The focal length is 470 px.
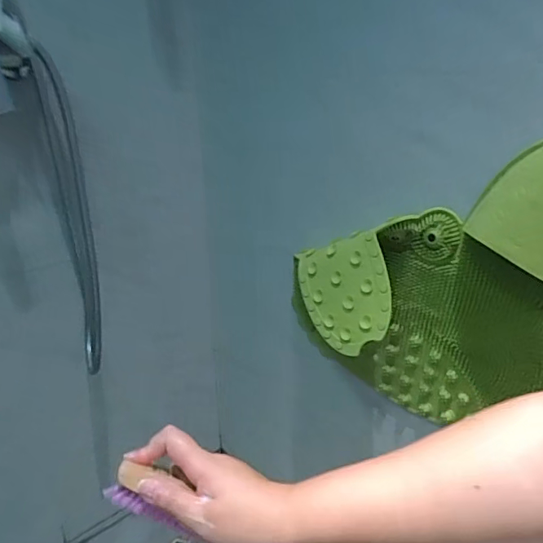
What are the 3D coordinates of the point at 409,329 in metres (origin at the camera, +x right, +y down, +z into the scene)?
(0.205, 0.087, 0.702)

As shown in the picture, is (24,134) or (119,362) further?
(119,362)

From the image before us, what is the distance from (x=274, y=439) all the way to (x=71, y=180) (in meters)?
0.727

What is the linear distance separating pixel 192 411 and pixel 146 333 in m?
0.304

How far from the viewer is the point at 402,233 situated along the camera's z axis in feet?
2.142

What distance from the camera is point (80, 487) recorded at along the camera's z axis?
103.5 cm

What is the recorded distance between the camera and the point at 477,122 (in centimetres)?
63.3

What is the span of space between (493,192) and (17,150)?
71.7cm

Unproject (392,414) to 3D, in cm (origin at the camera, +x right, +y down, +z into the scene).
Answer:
(20.2, 23.9, 78.8)

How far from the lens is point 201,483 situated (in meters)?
0.382

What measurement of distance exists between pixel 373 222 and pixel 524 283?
268mm

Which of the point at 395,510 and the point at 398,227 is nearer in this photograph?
the point at 395,510

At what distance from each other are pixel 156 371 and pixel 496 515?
927mm

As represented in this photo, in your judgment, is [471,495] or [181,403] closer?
[471,495]

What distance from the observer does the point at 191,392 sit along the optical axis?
1235mm

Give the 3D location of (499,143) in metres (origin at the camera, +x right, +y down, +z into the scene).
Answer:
(0.324, -0.181, 0.671)

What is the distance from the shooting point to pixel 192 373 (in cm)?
121.0

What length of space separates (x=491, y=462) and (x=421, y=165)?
0.448m

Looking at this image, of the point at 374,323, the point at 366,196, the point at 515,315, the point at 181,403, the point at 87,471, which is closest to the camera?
the point at 515,315

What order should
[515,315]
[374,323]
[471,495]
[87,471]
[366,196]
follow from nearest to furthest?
[471,495] < [515,315] < [374,323] < [366,196] < [87,471]

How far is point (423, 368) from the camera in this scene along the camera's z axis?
2.309 ft

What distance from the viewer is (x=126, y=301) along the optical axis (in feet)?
3.327

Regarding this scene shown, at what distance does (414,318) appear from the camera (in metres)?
0.688
